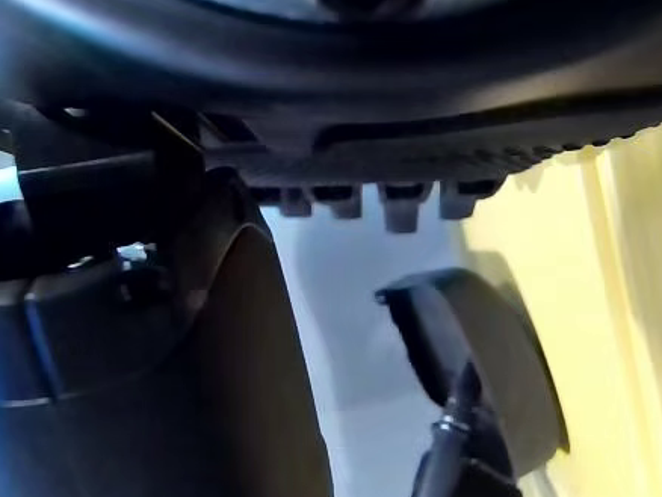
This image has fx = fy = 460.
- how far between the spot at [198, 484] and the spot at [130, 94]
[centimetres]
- 5 centimeters.
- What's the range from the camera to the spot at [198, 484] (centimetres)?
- 6 centimeters.
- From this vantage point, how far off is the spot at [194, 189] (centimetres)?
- 7 centimeters.
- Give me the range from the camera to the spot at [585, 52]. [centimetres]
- 6 centimeters.
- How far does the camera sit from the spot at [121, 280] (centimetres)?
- 6 centimeters.
